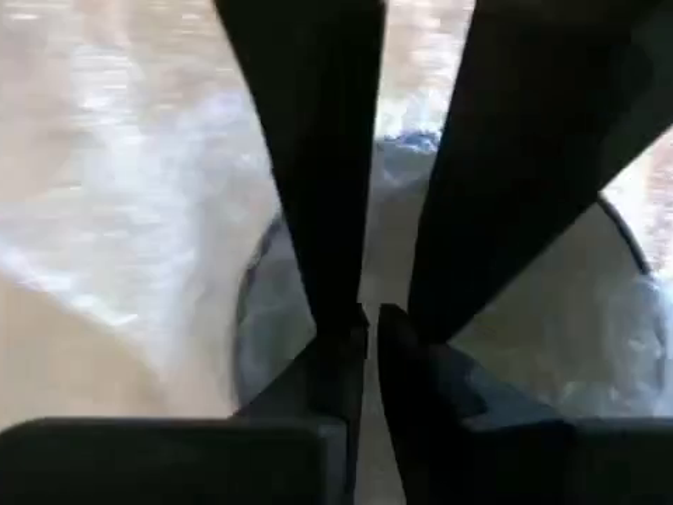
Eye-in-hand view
### In this image, which is closer: the spot at pixel 536,128 or the spot at pixel 204,42?
The spot at pixel 536,128

### Is the spot at pixel 0,359 less than 7 centimetres from the camera? (Y/N)
N

### In this image, is the spot at pixel 461,378 over 10 centimetres away from the camera? (Y/N)
N

### Estimate how far from the lens the spot at pixel 519,354 is.
8.8 centimetres

### Distance to the spot at pixel 6,342 exceeds distance to the spot at pixel 520,302 by how much?
7.8 centimetres

### What's the 3D distance the spot at pixel 536,128 to the spot at pixel 519,354?
5.2 centimetres

